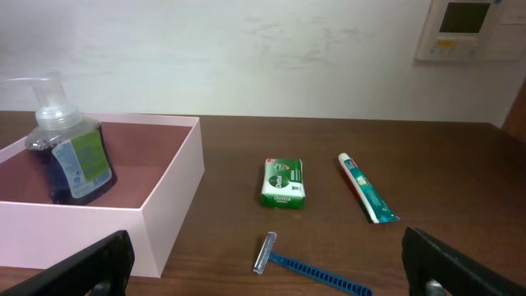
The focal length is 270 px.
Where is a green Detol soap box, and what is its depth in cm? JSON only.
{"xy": [282, 190], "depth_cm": 34.6}
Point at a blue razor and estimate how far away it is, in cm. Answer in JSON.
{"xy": [307, 270], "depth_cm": 27.2}
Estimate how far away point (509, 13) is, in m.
0.502
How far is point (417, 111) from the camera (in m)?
0.620
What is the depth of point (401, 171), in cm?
44.3
